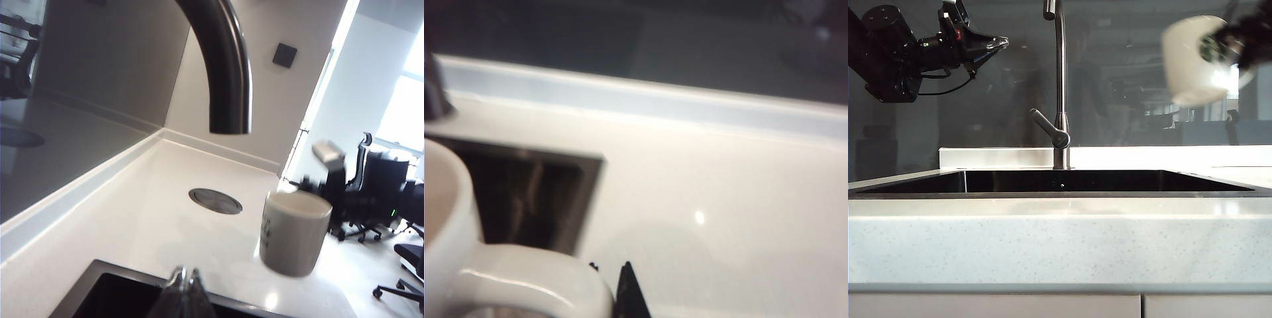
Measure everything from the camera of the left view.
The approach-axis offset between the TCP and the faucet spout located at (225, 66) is eight centimetres.
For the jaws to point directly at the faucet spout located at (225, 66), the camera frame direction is up.
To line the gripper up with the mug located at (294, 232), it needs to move ten centimetres right.
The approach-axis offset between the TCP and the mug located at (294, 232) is twenty-two centimetres.
